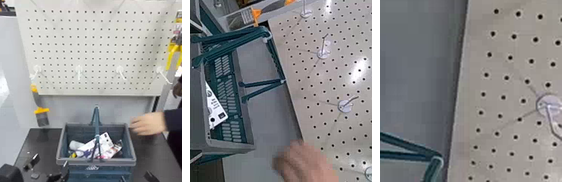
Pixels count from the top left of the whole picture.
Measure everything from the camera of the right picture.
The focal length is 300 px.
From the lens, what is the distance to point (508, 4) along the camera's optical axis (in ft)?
1.329

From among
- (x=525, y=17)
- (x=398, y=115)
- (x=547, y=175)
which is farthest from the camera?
(x=398, y=115)

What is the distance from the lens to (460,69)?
0.438 m

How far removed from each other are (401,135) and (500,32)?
0.833 ft

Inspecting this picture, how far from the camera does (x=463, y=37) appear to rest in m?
0.454

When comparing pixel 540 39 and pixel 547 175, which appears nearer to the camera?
pixel 540 39

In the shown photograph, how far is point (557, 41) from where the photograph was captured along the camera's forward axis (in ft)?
1.349

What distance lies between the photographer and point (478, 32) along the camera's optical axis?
42.0cm

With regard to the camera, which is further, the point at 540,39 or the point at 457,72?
the point at 457,72

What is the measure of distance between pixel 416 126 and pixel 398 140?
0.376 ft

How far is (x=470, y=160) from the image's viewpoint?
0.475 meters

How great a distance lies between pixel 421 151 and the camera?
0.397 meters

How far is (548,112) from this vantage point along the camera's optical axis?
1.395 ft

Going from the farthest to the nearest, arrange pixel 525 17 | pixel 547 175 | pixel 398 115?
pixel 398 115 → pixel 547 175 → pixel 525 17

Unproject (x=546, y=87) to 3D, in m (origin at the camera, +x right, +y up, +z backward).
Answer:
(0.104, 0.004, -0.426)

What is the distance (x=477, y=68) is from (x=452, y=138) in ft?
0.393

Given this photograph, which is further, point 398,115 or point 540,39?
point 398,115

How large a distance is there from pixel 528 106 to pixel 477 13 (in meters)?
0.150

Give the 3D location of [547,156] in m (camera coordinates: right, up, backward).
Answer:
(0.115, -0.100, -0.453)

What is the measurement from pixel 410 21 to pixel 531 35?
18.2cm

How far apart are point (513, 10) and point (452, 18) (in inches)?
3.70

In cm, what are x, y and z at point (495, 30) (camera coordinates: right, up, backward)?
(3.2, 8.1, -41.6)

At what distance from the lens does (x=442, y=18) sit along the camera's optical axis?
1.488 feet
